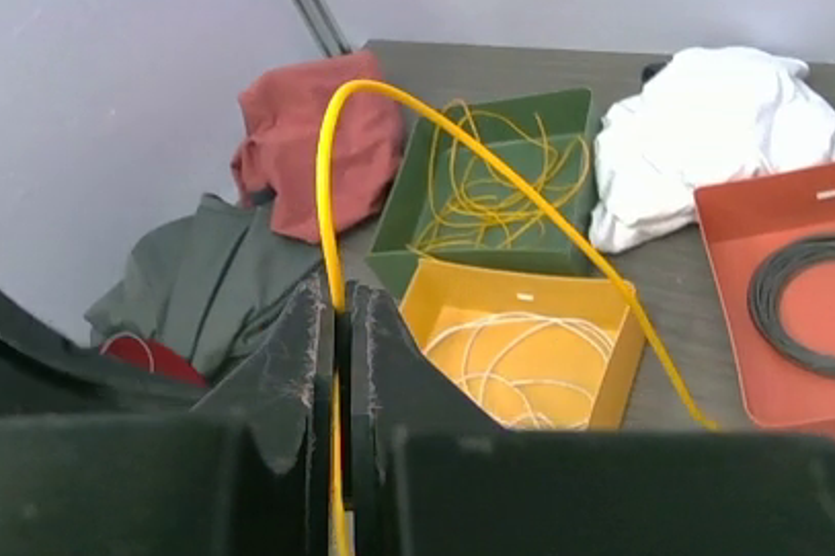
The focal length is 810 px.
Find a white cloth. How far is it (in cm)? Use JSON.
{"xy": [733, 113], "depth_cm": 64.2}
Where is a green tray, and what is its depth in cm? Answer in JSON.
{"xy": [536, 253], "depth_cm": 62.8}
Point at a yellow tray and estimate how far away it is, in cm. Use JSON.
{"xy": [540, 372], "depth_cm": 63.0}
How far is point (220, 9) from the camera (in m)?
0.974
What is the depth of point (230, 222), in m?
0.818
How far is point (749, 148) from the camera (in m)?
0.620
